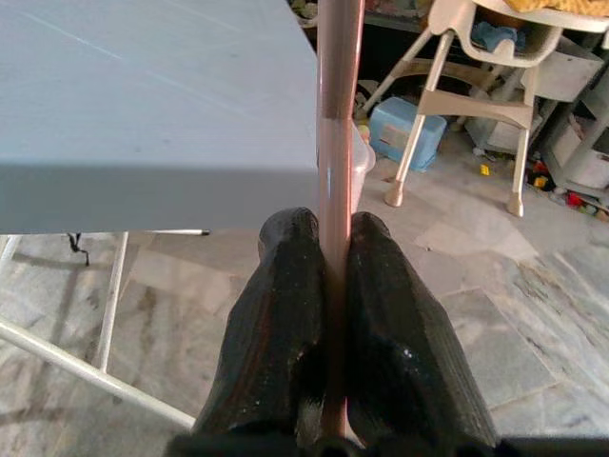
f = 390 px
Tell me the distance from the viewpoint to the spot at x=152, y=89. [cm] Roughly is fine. 22
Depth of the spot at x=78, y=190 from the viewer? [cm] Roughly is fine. 17
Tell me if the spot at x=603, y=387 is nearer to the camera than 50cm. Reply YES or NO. NO
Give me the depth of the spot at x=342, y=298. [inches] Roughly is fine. 3
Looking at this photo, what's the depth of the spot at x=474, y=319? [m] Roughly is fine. 1.10
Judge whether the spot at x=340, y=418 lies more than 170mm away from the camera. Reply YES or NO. NO
